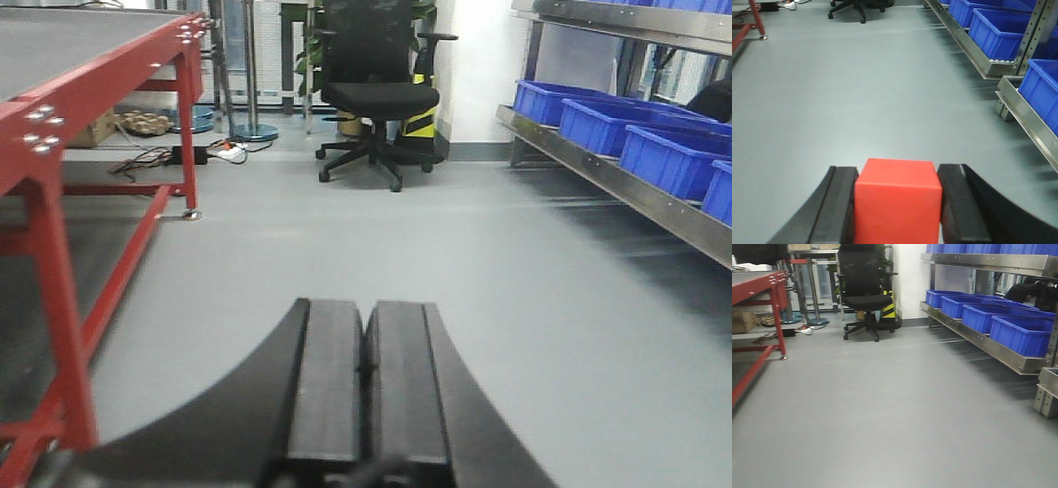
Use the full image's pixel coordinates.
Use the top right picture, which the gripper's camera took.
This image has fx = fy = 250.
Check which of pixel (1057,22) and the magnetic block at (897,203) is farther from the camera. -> Pixel (1057,22).
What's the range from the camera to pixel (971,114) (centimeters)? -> 162.6 cm.
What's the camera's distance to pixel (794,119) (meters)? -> 1.571 m.
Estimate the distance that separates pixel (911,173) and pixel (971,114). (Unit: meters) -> 1.588 m.
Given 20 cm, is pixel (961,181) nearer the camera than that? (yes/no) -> Yes.
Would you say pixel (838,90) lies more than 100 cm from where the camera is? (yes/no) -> Yes.
